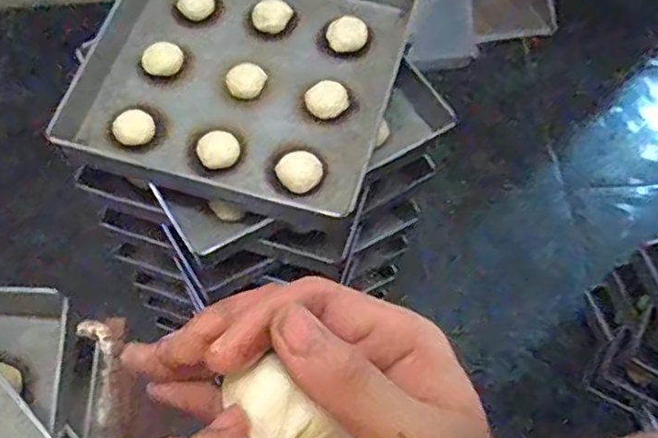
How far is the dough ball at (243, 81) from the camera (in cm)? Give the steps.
Endpoints: (224, 81), (267, 81)
True span ≈ 6.2 cm
Span in the image = 267 - 224 = 43 px
Focal length ≈ 640 px
Depth = focal length × true span / span in the image = 640 × 6.2 / 43 = 92.3 cm
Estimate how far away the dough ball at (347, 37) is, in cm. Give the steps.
Endpoints: (324, 35), (369, 35)
True span ≈ 6.7 cm
Span in the image = 369 - 324 = 45 px
Depth = focal length × true span / span in the image = 640 × 6.7 / 45 = 95.3 cm
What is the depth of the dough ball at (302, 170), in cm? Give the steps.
Endpoints: (273, 173), (324, 173)
True span ≈ 6.8 cm
Span in the image = 324 - 273 = 51 px
Depth = focal length × true span / span in the image = 640 × 6.8 / 51 = 85.3 cm
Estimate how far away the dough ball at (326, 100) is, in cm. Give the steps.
Endpoints: (302, 100), (350, 100)
True span ≈ 6.7 cm
Span in the image = 350 - 302 = 48 px
Depth = focal length × true span / span in the image = 640 × 6.7 / 48 = 89.3 cm
